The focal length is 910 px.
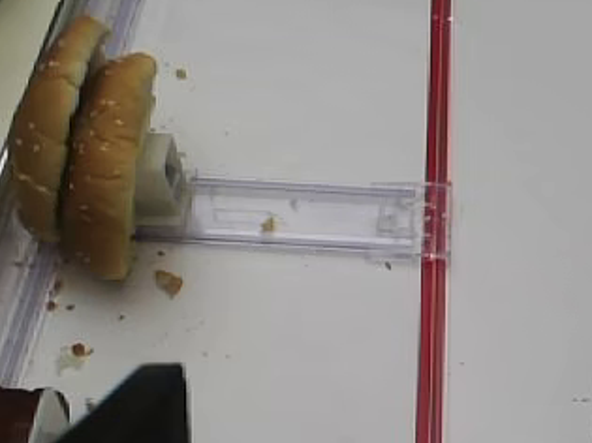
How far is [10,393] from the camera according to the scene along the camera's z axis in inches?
12.43

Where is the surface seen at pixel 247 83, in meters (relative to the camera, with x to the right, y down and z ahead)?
(-0.024, -0.068, 0.454)

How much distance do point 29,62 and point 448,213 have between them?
221mm

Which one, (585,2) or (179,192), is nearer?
(179,192)

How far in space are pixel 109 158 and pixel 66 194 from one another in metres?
0.023

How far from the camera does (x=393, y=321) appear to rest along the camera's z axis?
37.6 centimetres

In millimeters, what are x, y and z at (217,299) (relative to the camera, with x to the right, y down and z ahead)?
(-32, 32, 387)

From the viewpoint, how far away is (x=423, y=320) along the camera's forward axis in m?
0.376

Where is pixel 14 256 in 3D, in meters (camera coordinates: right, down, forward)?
(-0.118, 0.014, 0.405)

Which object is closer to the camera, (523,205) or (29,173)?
(29,173)

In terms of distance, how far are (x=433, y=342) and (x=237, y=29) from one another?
0.202 meters

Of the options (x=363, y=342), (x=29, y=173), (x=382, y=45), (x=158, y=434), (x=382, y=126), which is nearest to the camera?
(x=158, y=434)

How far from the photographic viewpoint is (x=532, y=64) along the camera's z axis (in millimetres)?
452

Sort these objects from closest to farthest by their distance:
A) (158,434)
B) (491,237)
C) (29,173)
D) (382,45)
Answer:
(158,434) < (29,173) < (491,237) < (382,45)

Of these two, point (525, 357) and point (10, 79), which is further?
point (10, 79)

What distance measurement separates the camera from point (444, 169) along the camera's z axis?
417 millimetres

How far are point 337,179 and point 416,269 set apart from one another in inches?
2.33

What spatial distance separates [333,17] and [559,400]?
232mm

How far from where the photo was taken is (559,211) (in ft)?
1.318

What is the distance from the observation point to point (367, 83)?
45.0cm

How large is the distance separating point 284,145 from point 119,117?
0.346 ft

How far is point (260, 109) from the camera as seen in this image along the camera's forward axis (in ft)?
1.457

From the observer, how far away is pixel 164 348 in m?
0.376
